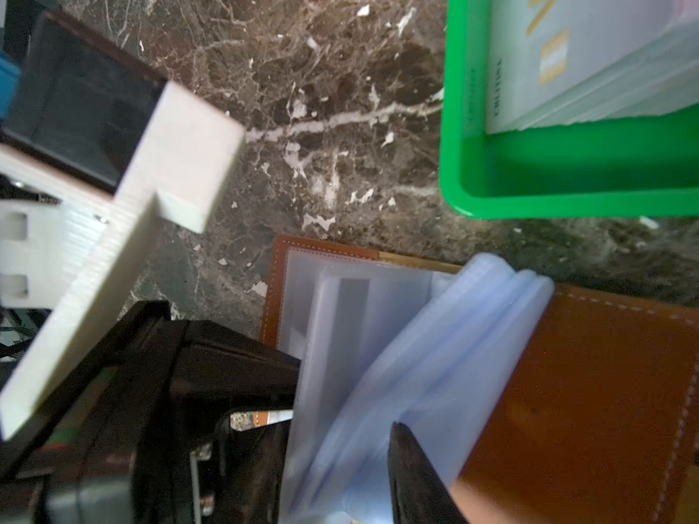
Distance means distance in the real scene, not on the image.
<question>Next, the distance between the point at (297, 122) and the point at (673, 71). Tell me briefly.</question>
<answer>Straight line: 13.6 cm.</answer>
<question>Is the point at (31, 418) or is the point at (297, 122) the farther one from the camera? Answer in a sentence.</question>
<answer>The point at (297, 122) is deeper.</answer>
<question>The point at (458, 270) is further than the point at (673, 71) by how much? Tell me briefly.</question>
<answer>About 4.3 cm further away.</answer>
<question>How far does the point at (141, 480) lie from the point of view of this shot? Answer in a sentence.</question>
<answer>That's 5.9 cm.</answer>
<question>Can you tell how far the point at (408, 491) is from the camera? Tell me briefly.</question>
<answer>Somewhere near 6.7 cm.</answer>
